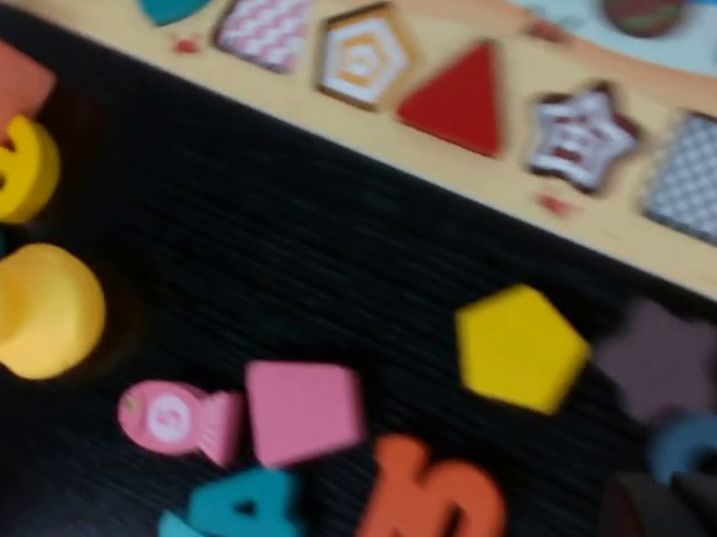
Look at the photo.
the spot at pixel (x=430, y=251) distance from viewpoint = 293 millimeters.
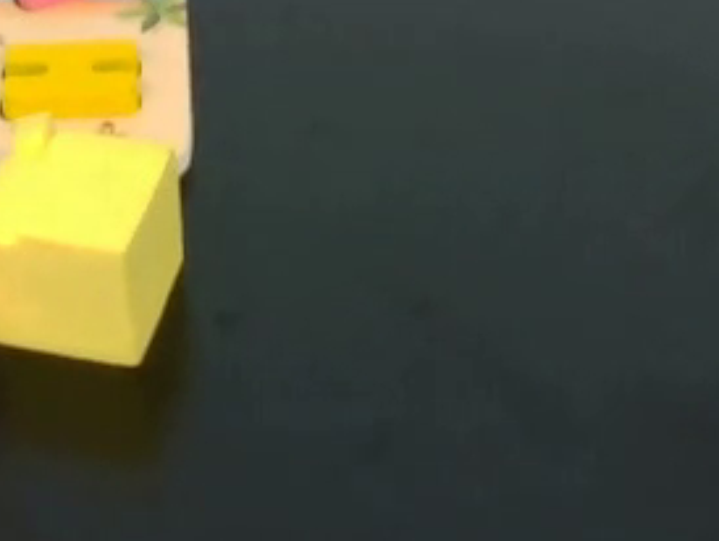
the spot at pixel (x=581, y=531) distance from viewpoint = 329 millimeters.
